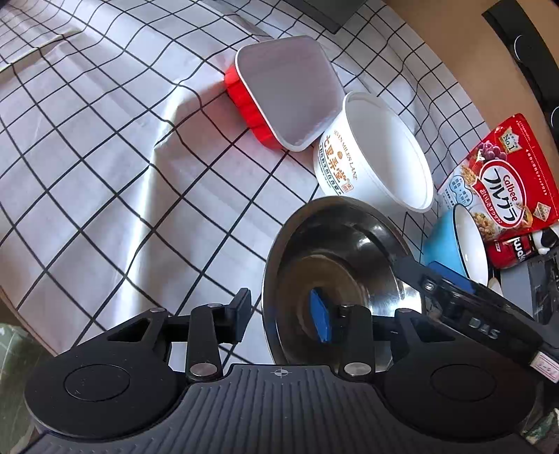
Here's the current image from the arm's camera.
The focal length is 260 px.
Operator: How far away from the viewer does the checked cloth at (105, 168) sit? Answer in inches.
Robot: I'd say 6.7 inches.
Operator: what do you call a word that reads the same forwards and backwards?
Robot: a palindrome
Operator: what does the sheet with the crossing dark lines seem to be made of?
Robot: fabric
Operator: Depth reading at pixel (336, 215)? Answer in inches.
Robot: The depth is 7.9 inches.
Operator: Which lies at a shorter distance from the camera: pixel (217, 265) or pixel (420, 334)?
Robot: Pixel (420, 334), I think.
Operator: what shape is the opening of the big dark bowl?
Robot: it's round, looking like an oval from this angle.
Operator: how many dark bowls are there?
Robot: just one
